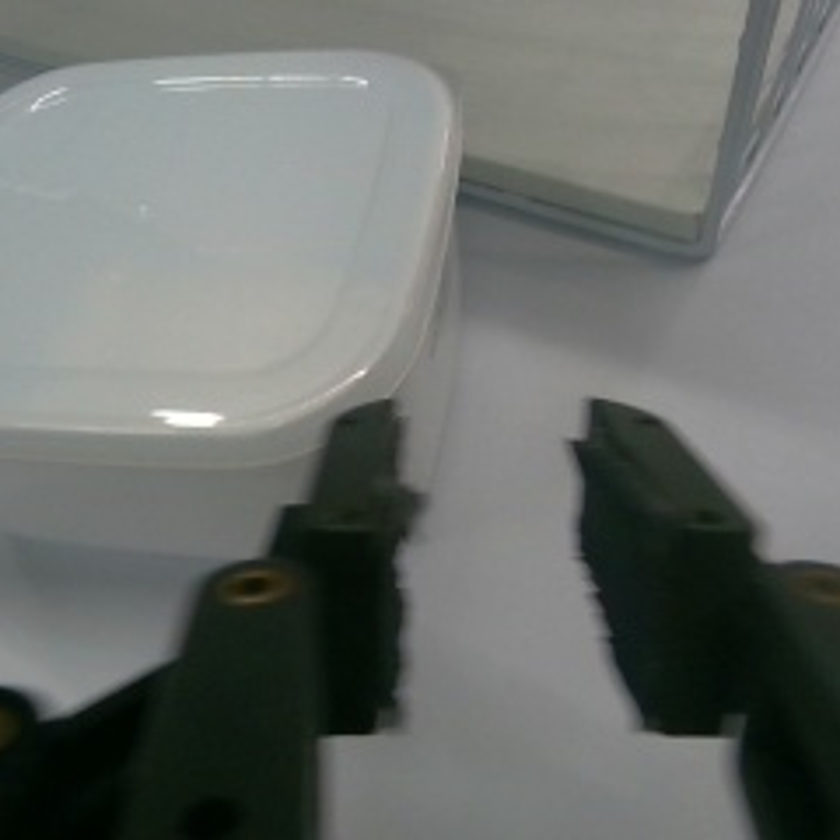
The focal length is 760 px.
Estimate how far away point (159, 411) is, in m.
0.128
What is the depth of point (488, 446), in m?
0.191
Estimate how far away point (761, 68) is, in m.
0.183
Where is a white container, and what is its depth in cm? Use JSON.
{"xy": [152, 278], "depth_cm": 14.9}
